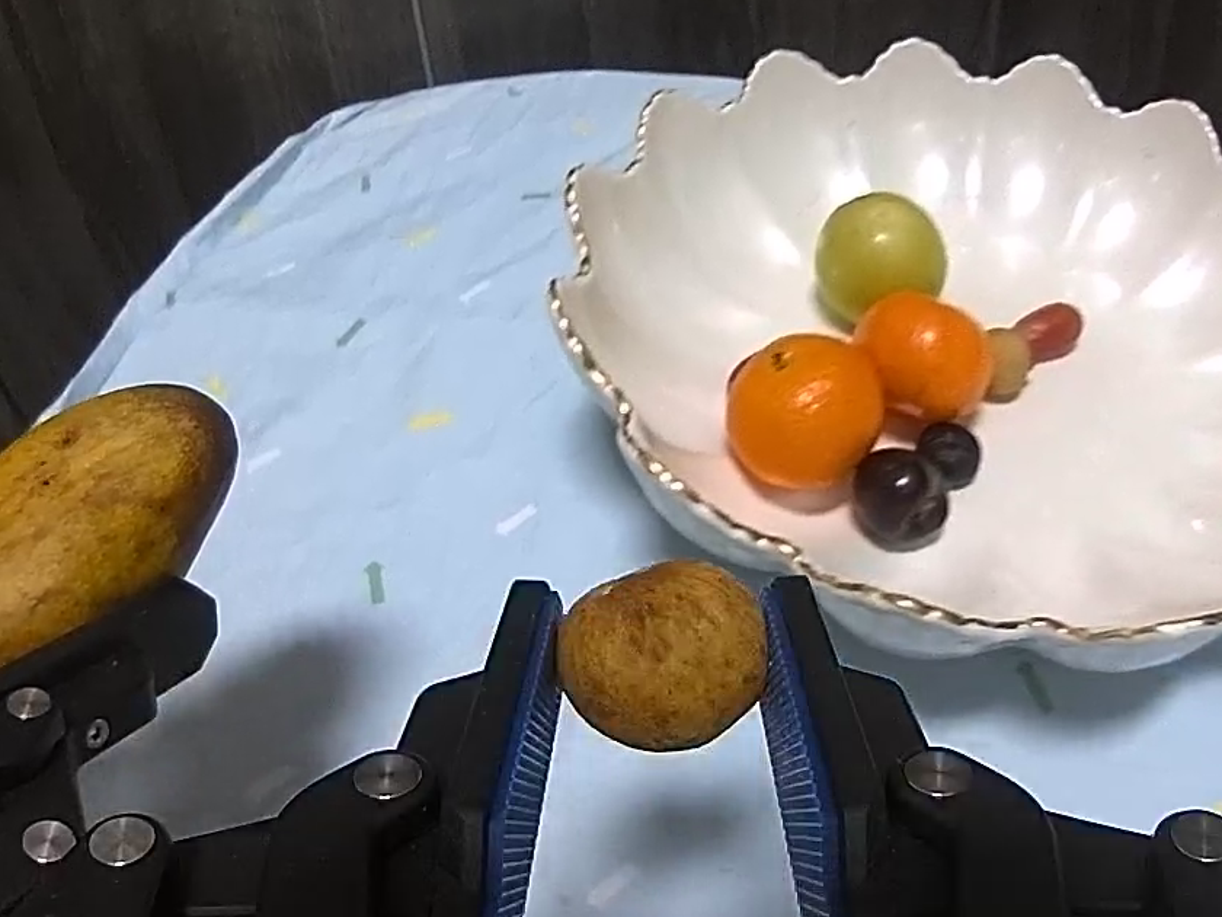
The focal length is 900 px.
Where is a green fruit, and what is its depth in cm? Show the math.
Position in the image: (880, 243)
Edge pixels: (816, 276), (937, 230)
Apparent span = sqrt((937 - 816)^2 + (276 - 230)^2) = 129 px
Real span: about 4.5 cm
Depth = focal length * real span / apparent span = 900 * 4.5 / 129 = 31.4 cm
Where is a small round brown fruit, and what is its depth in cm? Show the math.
Position in the image: (662, 651)
Edge pixels: (564, 692), (763, 626)
Apparent span = sqrt((763 - 564)^2 + (692 - 626)^2) = 210 px
Real span: about 2.6 cm
Depth = focal length * real span / apparent span = 900 * 2.6 / 210 = 11.1 cm
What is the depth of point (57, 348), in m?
0.568
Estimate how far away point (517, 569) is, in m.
0.261
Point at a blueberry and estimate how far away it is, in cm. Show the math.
Position in the image: (898, 494)
Edge pixels: (900, 449), (900, 549)
Apparent span = 549 - 449 = 100 px
Real span: about 2.8 cm
Depth = focal length * real span / apparent span = 900 * 2.8 / 100 = 25.2 cm
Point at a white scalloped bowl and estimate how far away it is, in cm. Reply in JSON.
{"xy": [1180, 473], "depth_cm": 25.7}
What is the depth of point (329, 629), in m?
0.244
